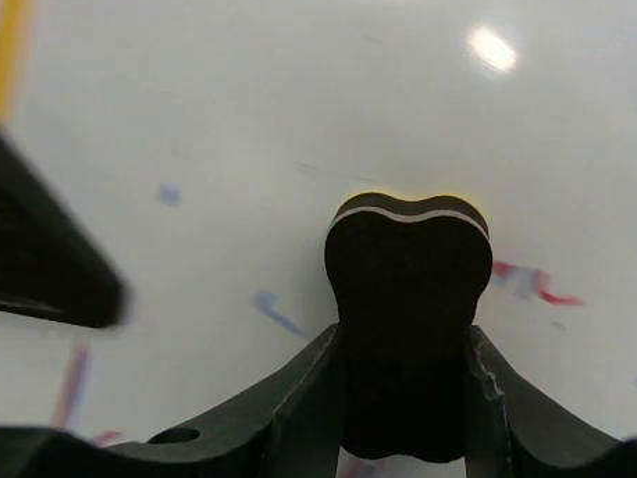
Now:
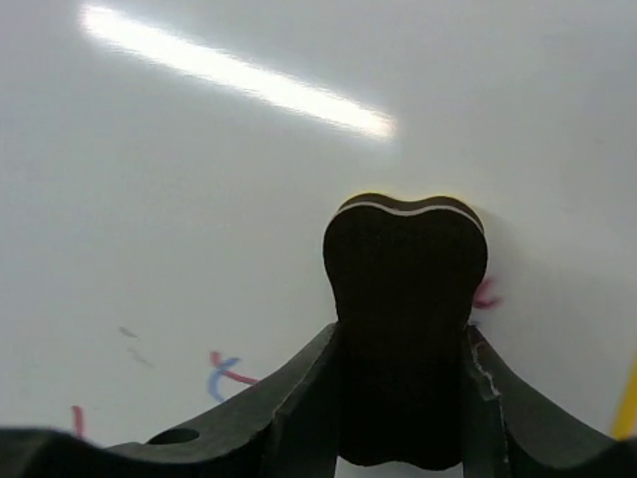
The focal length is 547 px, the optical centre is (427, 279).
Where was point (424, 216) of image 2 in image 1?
moved
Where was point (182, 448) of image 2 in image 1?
on the gripper
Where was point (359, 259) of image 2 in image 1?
moved
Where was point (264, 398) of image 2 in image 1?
on the gripper
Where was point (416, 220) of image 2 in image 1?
moved
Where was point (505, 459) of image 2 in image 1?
on the gripper
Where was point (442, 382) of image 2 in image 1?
moved
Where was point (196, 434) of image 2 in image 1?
on the gripper
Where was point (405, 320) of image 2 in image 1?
moved
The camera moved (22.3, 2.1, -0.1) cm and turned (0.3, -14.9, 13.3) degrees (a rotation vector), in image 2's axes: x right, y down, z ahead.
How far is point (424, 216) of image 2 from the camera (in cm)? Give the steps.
In image 1: it moved, so can't triangulate
Depth by eye ≈ 13.5 cm
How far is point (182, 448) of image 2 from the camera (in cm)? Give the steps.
In image 1: it moves with the camera, so can't triangulate
Depth by eye ≈ 7.0 cm
